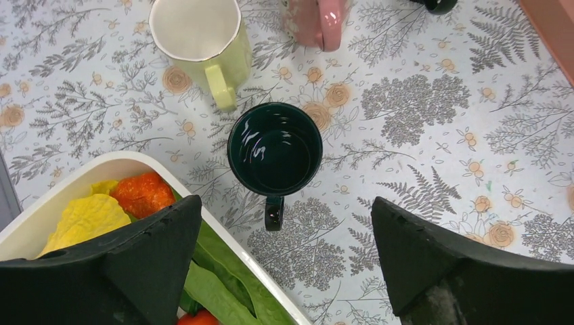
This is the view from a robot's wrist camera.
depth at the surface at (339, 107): 35.8 cm
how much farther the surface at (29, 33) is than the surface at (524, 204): 5.8 cm
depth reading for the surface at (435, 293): 8.3 cm
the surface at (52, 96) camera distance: 37.8 cm
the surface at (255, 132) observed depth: 31.9 cm
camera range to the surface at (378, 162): 34.7 cm
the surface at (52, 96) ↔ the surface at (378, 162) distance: 42.7 cm
